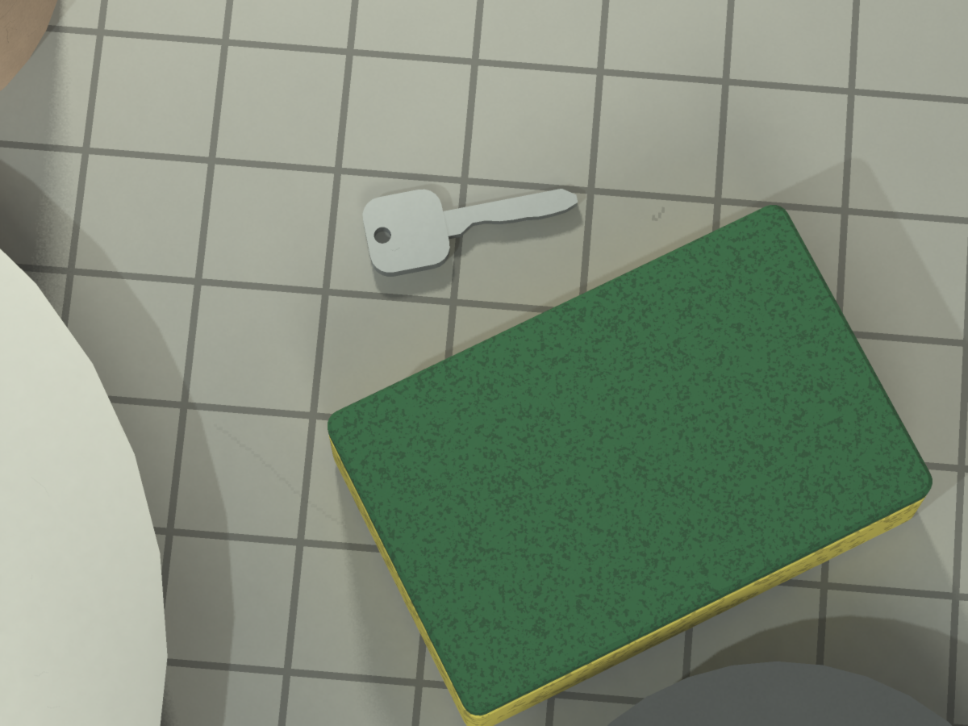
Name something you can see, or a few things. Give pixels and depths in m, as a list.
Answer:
- key (435, 227): 0.706 m

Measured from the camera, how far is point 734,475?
2.179 ft

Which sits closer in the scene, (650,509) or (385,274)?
(650,509)

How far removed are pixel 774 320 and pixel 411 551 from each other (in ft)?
0.312

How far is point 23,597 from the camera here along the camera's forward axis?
675mm

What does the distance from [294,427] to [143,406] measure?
0.035m

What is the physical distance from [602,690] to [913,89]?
161 mm

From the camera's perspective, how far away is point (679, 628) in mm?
675

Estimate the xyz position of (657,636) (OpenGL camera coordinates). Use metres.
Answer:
(0.038, -0.060, -0.670)

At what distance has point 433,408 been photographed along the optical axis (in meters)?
0.668

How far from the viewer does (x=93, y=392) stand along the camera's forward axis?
0.678m

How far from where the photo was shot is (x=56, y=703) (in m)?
0.666

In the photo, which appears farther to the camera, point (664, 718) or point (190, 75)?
point (190, 75)

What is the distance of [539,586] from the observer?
2.158 ft

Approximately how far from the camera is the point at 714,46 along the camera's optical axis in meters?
0.721

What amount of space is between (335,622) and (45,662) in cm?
6.5

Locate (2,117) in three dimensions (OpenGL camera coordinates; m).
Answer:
(-0.113, 0.058, -0.717)
